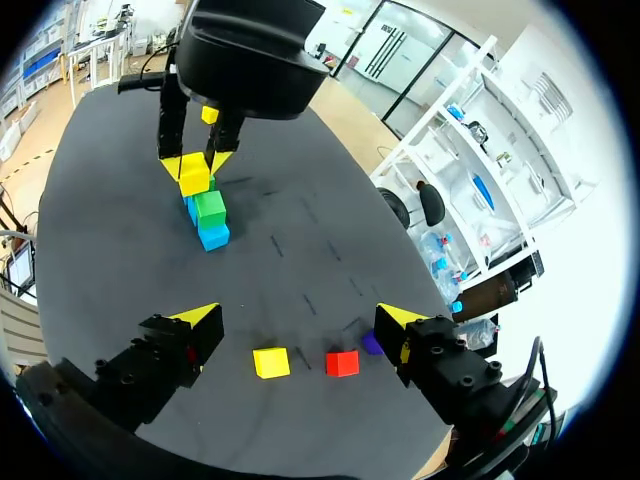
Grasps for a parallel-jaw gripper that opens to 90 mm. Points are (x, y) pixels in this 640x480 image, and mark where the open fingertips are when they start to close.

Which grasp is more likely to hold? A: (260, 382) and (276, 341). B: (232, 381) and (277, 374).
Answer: A

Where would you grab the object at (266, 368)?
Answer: [[245, 363], [289, 358]]

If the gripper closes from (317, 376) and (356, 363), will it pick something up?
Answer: Yes

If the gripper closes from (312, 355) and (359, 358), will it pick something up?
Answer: Yes

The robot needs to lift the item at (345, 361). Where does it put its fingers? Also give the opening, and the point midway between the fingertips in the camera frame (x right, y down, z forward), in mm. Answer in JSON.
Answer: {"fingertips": [[315, 380], [356, 346]], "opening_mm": 75, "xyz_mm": [39, 166, 230]}

